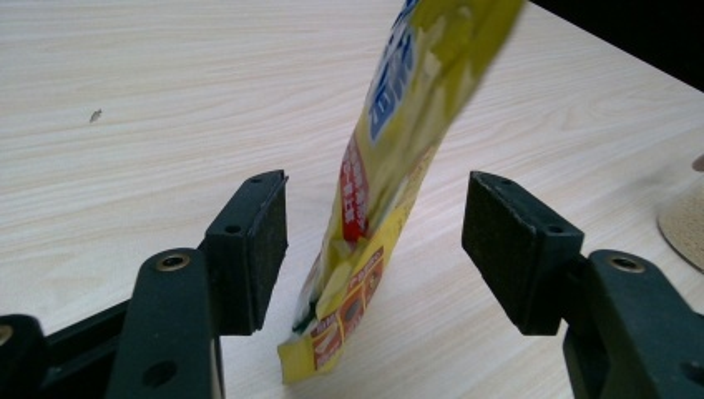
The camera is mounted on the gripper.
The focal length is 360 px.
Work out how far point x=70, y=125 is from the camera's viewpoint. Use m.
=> 0.253 m
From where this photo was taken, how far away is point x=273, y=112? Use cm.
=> 30.1 cm
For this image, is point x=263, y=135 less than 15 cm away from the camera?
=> no
